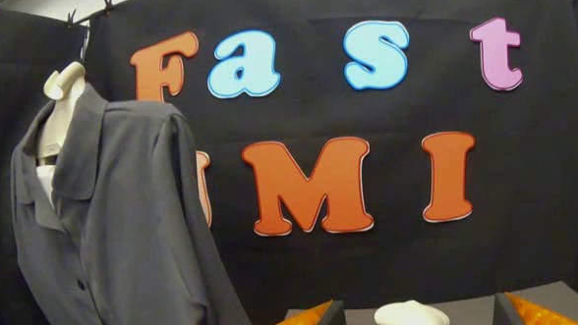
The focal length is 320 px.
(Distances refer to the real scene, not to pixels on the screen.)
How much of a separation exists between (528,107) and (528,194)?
367 mm

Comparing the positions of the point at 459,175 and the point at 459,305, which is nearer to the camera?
the point at 459,305

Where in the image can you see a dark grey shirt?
[115, 238]

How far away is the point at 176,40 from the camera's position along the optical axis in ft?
3.409

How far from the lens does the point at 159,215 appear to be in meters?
0.351

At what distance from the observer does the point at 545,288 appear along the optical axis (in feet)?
1.270

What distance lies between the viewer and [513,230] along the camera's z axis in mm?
888

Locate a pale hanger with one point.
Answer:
(61, 100)

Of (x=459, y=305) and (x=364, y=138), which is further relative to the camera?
(x=364, y=138)

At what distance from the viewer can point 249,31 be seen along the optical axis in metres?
0.990

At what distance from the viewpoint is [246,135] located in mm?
979

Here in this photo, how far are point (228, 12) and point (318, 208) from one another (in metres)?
0.816

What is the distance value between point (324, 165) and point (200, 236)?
2.031 ft

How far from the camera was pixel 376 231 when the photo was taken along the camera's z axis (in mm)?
943

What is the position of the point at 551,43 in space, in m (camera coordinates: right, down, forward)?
(0.938, -0.561, 0.845)

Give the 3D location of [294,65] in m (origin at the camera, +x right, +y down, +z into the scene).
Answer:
(-0.001, -0.340, 0.965)

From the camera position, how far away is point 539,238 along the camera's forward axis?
86.9 cm

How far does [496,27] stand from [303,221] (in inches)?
39.93
